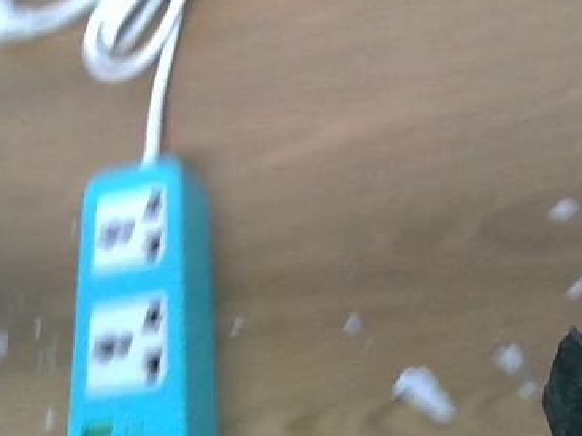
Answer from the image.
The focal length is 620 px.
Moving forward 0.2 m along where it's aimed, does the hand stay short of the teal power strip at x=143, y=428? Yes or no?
no
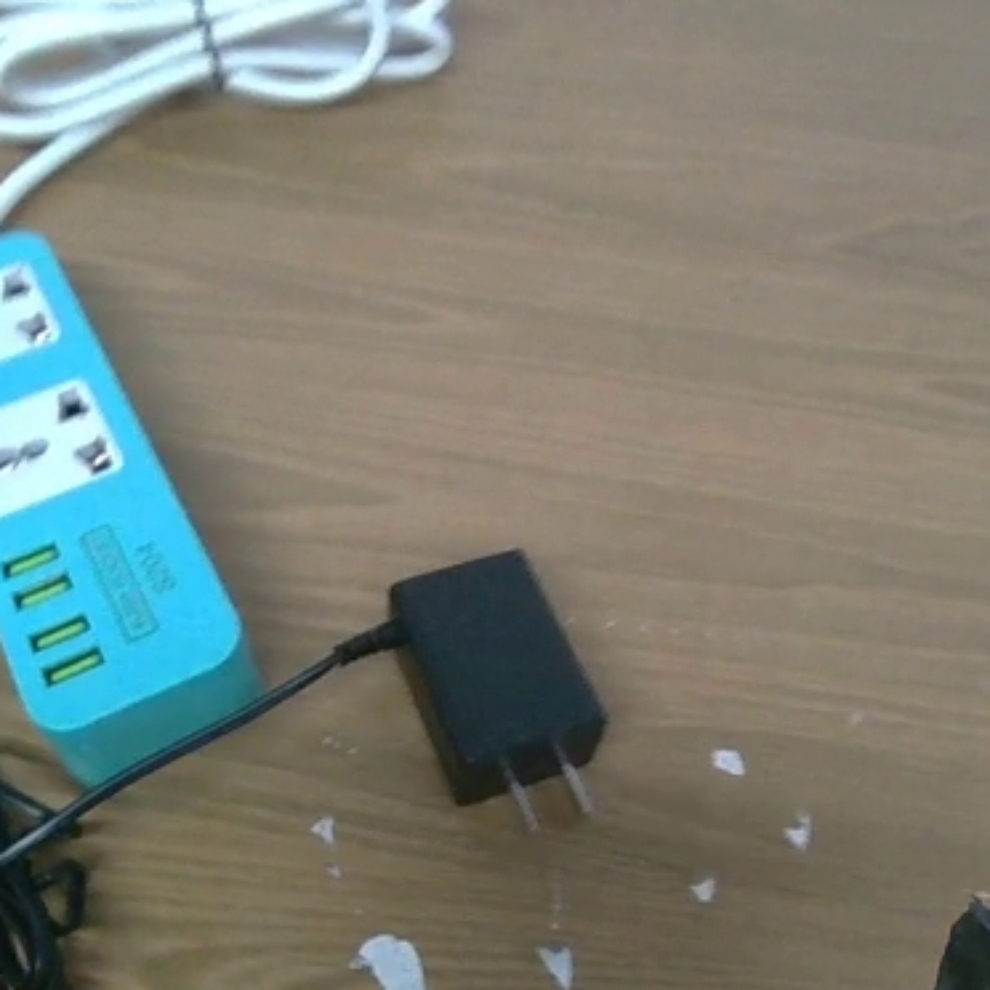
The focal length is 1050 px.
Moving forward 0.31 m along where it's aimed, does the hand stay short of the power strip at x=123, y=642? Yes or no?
no
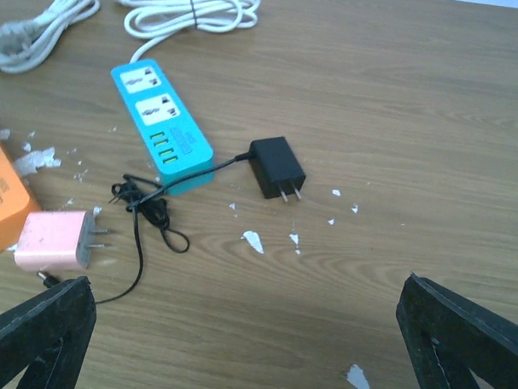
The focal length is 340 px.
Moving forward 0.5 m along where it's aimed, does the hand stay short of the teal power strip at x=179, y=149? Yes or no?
no
